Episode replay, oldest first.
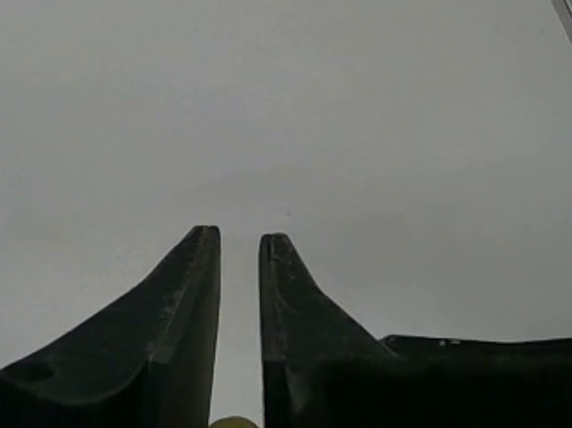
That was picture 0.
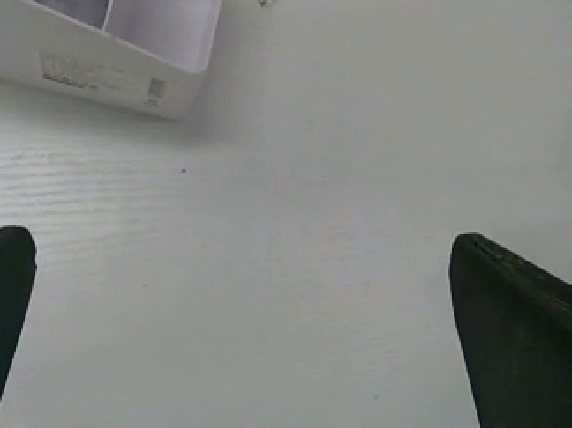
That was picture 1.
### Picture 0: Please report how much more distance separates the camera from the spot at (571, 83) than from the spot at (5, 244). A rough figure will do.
30 centimeters, approximately.

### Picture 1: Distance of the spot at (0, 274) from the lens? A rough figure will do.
Somewhere near 13 centimeters.

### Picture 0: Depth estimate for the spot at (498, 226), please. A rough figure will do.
Somewhere near 56 centimeters.

